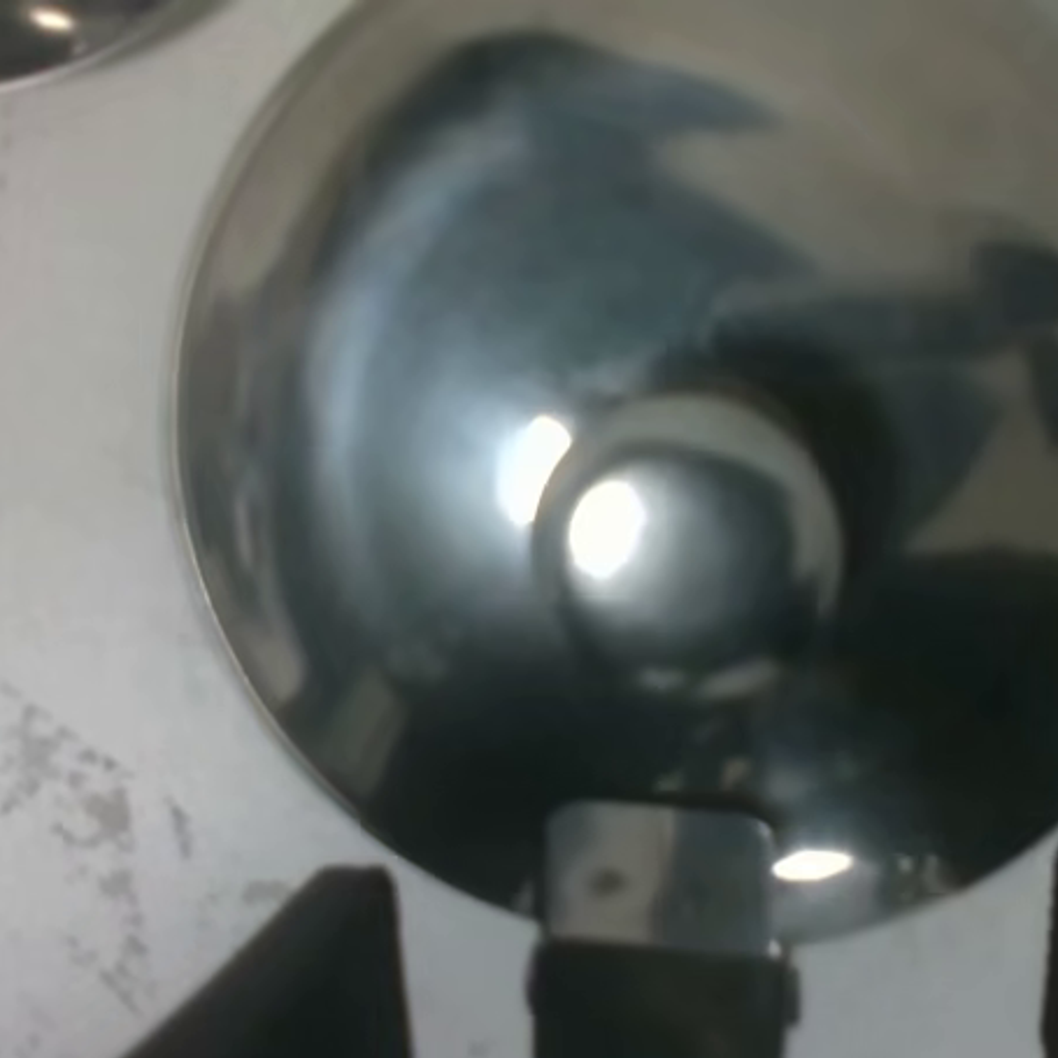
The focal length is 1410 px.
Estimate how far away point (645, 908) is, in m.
0.100
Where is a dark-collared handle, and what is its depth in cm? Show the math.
Position in the image: (661, 954)
Edges: (534, 952), (788, 962)
Apparent span = sqrt((788 - 534)**2 + (962 - 952)**2) = 254 px
True span ~ 1.8 cm
Distance from the camera = focal length * true span / apparent span = 1410 * 1.8 / 254 = 10.0 cm
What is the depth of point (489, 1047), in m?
0.201
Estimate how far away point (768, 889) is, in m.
0.101
